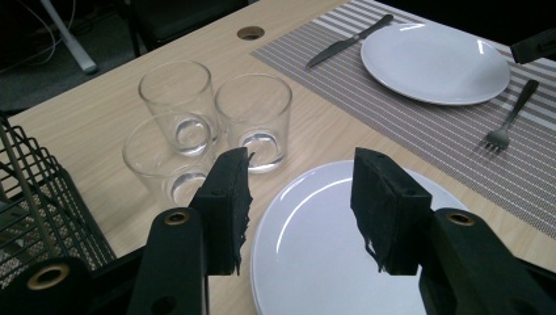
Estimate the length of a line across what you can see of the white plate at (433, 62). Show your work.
Physical span ≈ 20.1 cm
Edge pixels: (363, 42), (506, 85)
Span in pixels = √((506 − 363)² + (85 − 42)²) = 149 px
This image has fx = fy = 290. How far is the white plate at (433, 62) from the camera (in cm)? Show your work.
Distance = focal length × physical span / span in pixels = 290 × 20.1 / 149 = 39.1 cm
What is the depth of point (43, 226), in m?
0.15
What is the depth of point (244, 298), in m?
0.24
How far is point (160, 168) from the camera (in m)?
0.29
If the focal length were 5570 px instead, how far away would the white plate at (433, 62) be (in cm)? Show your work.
Distance = focal length × physical span / span in pixels = 5570 × 20.1 / 149 = 751.4 cm
